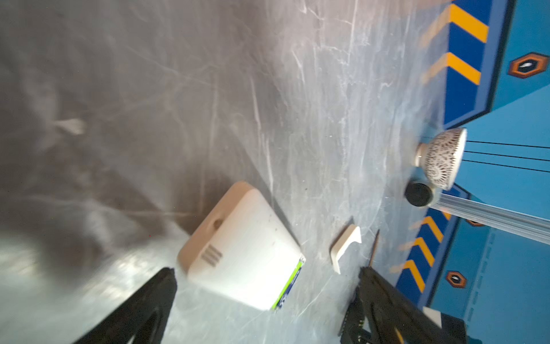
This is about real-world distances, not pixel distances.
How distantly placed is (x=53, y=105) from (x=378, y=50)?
0.884 feet

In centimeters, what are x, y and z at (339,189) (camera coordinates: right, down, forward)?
(8.2, 2.2, 22.2)

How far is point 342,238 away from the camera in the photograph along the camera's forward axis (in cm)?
24.7

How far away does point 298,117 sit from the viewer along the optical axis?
0.511 ft

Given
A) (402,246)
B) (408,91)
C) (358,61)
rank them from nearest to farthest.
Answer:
(358,61)
(408,91)
(402,246)

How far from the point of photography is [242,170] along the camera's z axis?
133 mm

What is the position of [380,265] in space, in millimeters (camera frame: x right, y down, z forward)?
(234, 188, 400)

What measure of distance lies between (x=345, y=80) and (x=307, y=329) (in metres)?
0.282

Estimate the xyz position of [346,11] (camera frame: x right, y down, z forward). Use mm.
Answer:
(68, -128, 167)

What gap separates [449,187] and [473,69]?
0.226 m

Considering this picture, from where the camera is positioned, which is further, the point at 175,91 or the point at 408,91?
the point at 408,91

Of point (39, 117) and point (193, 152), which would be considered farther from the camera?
point (193, 152)

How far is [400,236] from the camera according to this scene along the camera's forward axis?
460mm

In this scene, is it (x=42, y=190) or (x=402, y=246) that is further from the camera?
(x=402, y=246)

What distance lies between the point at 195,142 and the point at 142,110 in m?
0.028

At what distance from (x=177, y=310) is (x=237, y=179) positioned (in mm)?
87

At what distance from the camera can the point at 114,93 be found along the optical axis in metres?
0.083

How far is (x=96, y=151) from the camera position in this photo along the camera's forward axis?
8.3 centimetres

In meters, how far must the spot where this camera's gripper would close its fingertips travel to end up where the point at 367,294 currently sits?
0.051

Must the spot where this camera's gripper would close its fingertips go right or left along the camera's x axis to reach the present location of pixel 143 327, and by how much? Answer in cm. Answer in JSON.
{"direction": "left", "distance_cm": 5.0}

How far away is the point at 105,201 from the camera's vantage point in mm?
89

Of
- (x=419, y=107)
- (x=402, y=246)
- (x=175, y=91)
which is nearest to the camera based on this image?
(x=175, y=91)

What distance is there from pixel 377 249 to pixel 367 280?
0.327 metres

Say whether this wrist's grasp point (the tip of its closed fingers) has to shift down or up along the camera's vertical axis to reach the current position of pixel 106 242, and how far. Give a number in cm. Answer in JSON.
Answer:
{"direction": "up", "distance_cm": 1.8}

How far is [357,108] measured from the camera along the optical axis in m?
0.212

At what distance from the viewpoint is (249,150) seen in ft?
0.435

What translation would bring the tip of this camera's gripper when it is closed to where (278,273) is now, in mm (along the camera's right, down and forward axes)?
(8, 16, 38)
